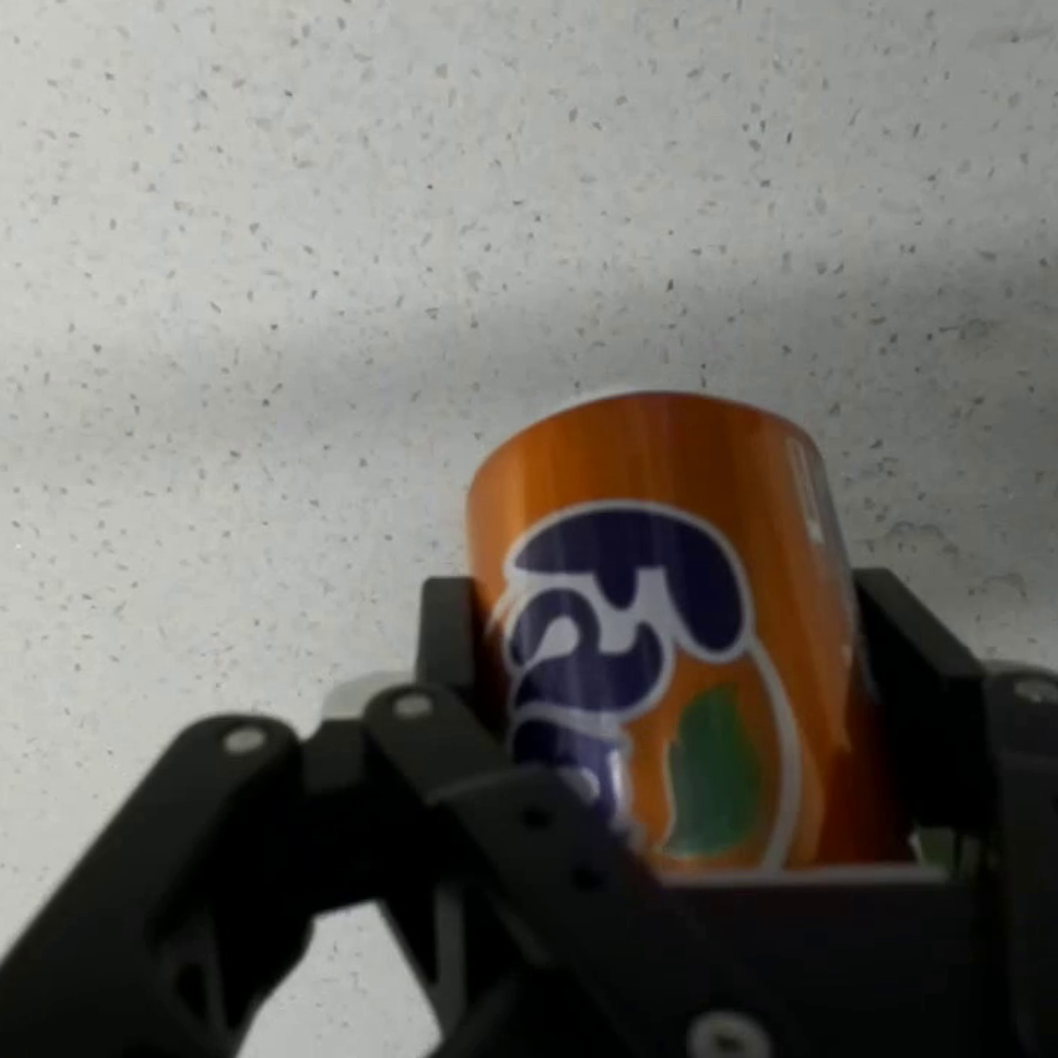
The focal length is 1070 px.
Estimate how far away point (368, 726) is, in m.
0.121
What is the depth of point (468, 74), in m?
0.270
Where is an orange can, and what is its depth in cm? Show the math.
Pixel: (650, 516)
Edges: (492, 688), (854, 607)
Size in the image = √((854 - 492)² + (688 - 607)²) = 371 px
Actual size ≈ 5.0 cm
Distance from the camera = focal length × actual size / size in the image = 1070 × 5.0 / 371 = 14.4 cm
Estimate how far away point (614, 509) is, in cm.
14.5
